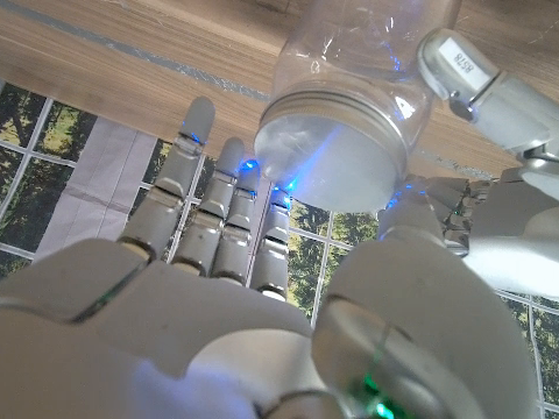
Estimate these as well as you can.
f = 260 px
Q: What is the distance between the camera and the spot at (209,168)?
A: 59.3 centimeters
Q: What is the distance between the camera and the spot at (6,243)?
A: 49.9 centimeters
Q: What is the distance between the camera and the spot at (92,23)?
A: 32.8 centimeters
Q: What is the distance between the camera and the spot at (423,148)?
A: 36.9 centimeters
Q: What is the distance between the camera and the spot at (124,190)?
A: 55.3 centimeters
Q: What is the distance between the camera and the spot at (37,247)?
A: 50.2 centimeters
